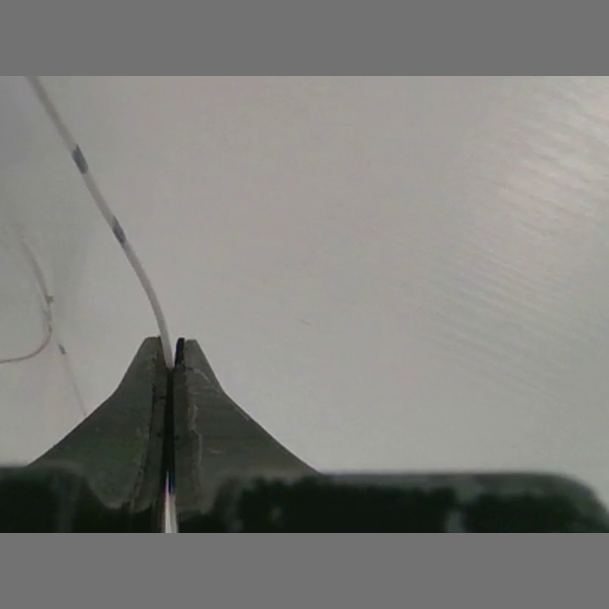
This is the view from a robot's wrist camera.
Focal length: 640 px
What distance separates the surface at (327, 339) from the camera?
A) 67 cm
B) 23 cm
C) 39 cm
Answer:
B
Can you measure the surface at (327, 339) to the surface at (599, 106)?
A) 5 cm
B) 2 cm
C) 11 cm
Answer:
C
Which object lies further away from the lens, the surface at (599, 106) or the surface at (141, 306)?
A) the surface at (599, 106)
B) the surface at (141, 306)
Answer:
B
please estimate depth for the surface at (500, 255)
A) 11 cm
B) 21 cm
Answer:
B
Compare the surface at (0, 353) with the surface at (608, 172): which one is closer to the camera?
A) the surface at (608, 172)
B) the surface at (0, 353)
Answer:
A
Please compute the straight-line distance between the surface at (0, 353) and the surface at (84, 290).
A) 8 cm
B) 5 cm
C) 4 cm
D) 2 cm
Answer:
B
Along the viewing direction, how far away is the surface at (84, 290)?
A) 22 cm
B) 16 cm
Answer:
A
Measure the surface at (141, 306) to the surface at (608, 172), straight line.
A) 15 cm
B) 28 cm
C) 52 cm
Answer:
A
